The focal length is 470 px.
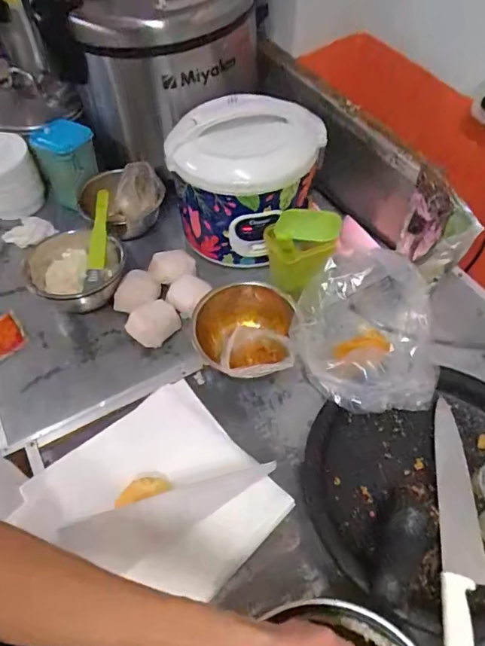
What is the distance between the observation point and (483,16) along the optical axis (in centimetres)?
97.7

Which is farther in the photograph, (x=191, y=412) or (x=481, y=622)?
(x=191, y=412)

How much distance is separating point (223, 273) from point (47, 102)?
62.4 cm

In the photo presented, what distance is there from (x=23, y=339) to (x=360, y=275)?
1.891 ft

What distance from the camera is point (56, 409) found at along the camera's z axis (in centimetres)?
72.5

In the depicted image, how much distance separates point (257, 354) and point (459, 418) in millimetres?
310

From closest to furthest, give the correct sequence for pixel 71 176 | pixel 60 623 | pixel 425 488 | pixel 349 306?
pixel 60 623 < pixel 425 488 < pixel 349 306 < pixel 71 176

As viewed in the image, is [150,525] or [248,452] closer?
[150,525]

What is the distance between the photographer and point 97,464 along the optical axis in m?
0.65

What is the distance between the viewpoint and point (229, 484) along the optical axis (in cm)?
59.3

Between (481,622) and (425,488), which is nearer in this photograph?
(481,622)

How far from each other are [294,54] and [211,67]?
329mm

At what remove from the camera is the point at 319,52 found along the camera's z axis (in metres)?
1.04

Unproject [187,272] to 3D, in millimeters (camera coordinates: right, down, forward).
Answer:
(-100, -90, 845)

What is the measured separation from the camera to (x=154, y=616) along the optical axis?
36.8 cm

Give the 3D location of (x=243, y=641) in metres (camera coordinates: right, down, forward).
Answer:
(0.001, 0.255, 0.374)

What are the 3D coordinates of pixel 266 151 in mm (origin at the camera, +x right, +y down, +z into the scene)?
(38, -264, 720)

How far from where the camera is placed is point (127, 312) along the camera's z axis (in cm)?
81.2

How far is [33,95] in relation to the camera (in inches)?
42.64

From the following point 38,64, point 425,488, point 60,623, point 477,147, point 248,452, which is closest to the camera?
point 60,623

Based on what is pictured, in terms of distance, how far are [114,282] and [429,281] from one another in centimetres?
51.1

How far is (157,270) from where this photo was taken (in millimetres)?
807

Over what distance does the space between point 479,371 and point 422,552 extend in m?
0.31
